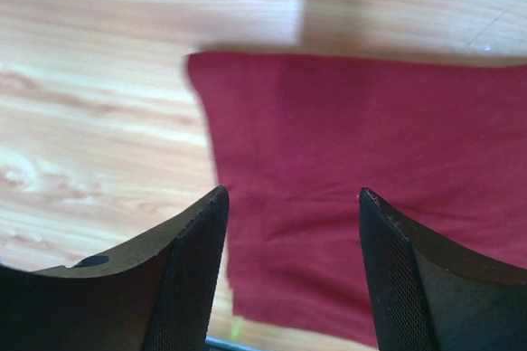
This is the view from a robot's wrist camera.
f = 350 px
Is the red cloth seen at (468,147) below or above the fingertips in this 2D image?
above
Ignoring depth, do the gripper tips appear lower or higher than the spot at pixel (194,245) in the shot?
higher
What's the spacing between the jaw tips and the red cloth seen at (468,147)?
10.6 centimeters
